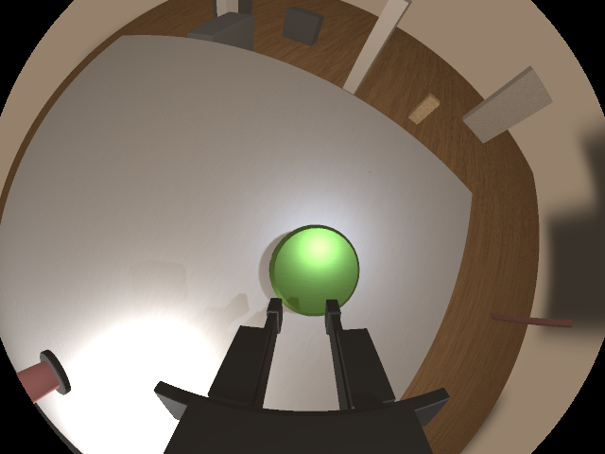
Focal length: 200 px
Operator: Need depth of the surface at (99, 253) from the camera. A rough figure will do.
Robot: Maybe 6 inches.
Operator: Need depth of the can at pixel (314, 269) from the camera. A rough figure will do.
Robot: Maybe 7 inches.
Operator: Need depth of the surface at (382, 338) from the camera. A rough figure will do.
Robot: Maybe 8 inches.
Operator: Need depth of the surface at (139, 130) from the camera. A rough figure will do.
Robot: Maybe 8 inches.
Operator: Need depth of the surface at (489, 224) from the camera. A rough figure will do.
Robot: Maybe 60 inches.
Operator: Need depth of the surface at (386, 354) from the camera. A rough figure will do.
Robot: Maybe 8 inches.
